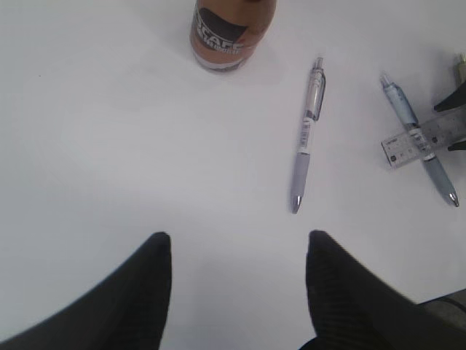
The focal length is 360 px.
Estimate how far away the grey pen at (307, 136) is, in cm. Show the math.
True size ≈ 14.2 cm
Opposite edges: (294, 213), (321, 59)
Size in the image = √((321 − 294)² + (213 − 59)²) = 156 px
Distance from the camera = focal length × true size ÷ size in the image = 360 × 14.2 ÷ 156 = 32.8 cm
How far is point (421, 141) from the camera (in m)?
0.344
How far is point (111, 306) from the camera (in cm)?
7.6
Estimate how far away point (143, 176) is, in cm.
28.6
